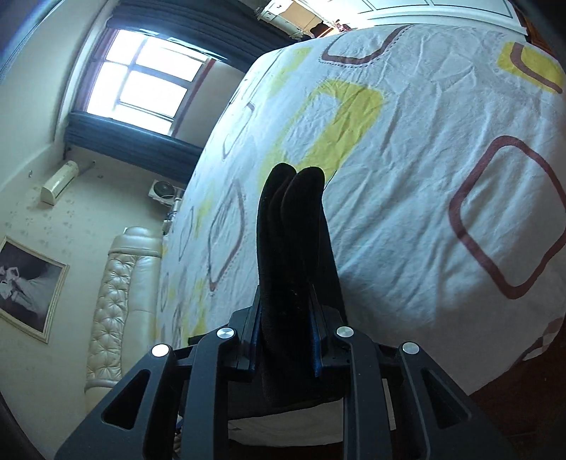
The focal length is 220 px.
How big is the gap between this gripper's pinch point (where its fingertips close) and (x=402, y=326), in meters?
0.090

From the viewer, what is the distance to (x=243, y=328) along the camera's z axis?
0.269ft

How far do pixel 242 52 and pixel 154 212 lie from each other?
2.440m

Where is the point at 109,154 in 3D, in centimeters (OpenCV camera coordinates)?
(-261.1, -120.8, 222.7)

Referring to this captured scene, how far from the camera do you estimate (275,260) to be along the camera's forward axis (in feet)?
0.372

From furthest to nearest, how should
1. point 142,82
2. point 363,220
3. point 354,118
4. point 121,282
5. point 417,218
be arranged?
1. point 142,82
2. point 121,282
3. point 354,118
4. point 363,220
5. point 417,218

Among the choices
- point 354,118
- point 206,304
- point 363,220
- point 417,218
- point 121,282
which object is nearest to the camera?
point 417,218

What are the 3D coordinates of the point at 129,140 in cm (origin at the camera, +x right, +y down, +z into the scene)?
(-223.7, -136.7, 225.9)

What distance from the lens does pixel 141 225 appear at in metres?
2.243

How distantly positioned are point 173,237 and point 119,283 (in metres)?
0.688

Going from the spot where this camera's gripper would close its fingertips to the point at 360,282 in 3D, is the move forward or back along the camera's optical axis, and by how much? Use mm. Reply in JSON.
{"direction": "forward", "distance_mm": 48}

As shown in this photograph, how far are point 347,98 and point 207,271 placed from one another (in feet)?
1.599

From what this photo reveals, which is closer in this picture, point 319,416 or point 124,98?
point 319,416

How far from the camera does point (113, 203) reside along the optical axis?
2152 millimetres

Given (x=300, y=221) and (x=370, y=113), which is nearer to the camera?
(x=300, y=221)

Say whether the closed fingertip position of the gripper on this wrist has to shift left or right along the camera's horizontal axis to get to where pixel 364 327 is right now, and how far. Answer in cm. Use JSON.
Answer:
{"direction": "right", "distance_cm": 6.4}

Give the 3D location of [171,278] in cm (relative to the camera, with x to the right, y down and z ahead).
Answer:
(-63.4, 23.1, 106.2)

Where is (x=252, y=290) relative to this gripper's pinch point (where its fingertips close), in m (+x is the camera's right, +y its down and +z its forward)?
(-0.051, 0.042, 0.180)

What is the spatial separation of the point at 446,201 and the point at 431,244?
0.113ft

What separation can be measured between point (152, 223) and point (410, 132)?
287.3 centimetres

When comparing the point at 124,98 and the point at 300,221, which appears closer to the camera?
the point at 300,221

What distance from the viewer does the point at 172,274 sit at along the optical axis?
106.1cm

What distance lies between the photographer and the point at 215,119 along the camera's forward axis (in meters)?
2.678

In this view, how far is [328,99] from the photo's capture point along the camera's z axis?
0.950 ft

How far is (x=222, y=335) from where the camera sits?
0.236 ft

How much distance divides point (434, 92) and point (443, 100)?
0.017m

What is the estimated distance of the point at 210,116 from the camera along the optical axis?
2.627 meters
